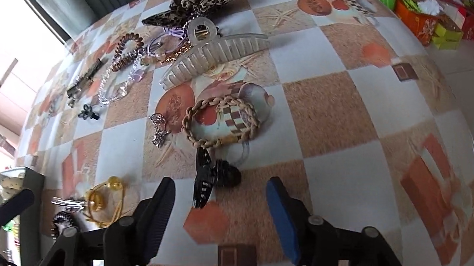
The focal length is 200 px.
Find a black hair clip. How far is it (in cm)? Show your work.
Pixel: (222, 174)
Edges: (195, 177), (241, 181)
Apparent size = √((241 − 195)² + (181 − 177)²) = 46 px
Physical size ≈ 3.0 cm
Depth = focal length × physical size ÷ apparent size = 200 × 3.0 ÷ 46 = 13.0 cm
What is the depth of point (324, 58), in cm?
15.6
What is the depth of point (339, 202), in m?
0.108
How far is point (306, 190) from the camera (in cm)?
11.9
